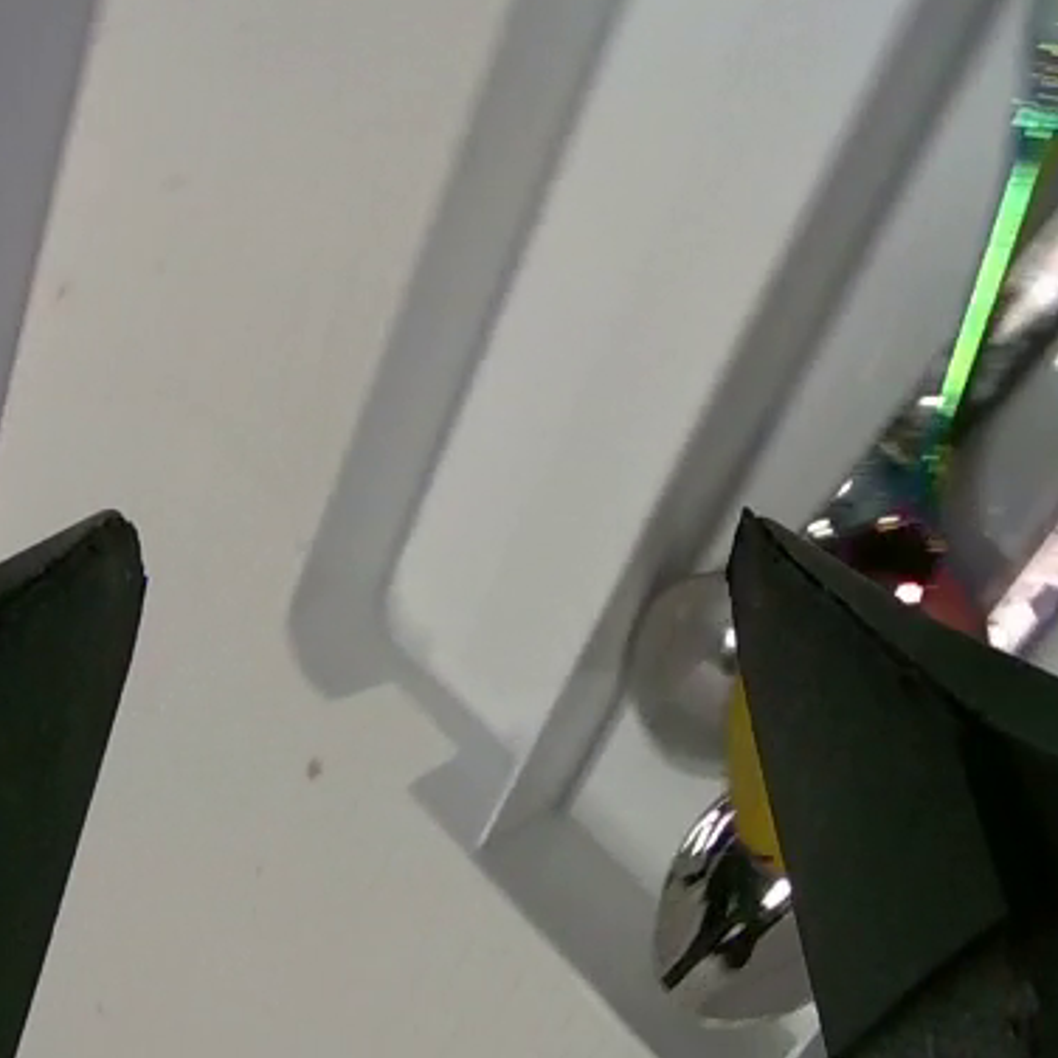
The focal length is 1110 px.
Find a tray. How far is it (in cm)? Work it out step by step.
Pixel: (702, 237)
Opposite edges: (408, 298), (894, 405)
Size in the image = √((894 − 408)² + (405 − 298)²) = 498 px
True size ≈ 11.2 cm
Distance from the camera = focal length × true size ÷ size in the image = 1110 × 11.2 ÷ 498 = 25.0 cm
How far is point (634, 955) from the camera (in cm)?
25.6
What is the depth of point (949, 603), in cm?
20.3
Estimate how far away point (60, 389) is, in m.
0.431
